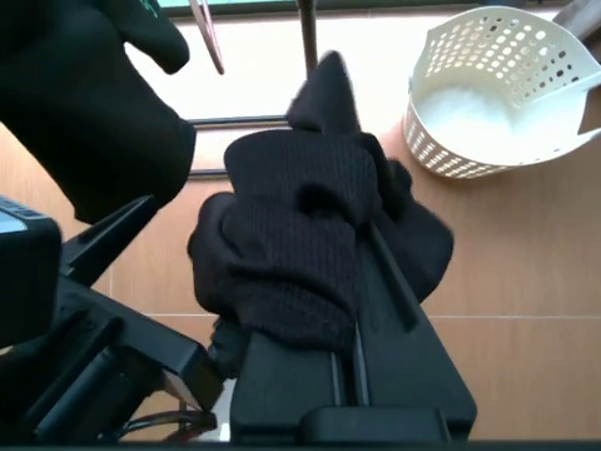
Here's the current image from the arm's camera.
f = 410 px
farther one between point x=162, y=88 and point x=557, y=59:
point x=162, y=88
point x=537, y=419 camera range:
116 centimetres
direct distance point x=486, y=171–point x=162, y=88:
100 centimetres
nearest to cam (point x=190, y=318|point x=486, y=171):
point x=486, y=171
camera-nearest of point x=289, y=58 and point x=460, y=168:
point x=460, y=168
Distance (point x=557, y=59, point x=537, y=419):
97 centimetres
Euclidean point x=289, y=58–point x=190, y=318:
88 centimetres
